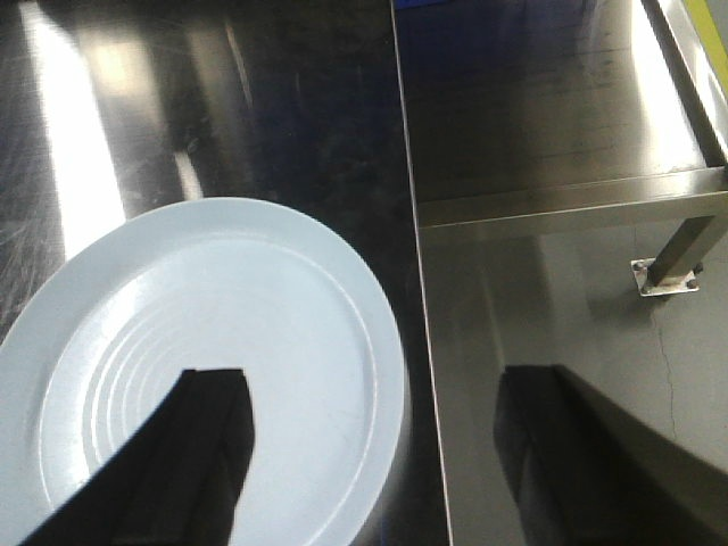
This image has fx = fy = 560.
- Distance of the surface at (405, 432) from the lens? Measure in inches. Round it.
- 9 in
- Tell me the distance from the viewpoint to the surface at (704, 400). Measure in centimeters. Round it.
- 96 cm
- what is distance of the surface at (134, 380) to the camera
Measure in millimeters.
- 257 mm
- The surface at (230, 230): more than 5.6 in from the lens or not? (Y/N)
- Y
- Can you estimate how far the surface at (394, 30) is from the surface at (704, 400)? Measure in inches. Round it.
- 36 in
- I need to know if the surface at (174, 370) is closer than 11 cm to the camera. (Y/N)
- N
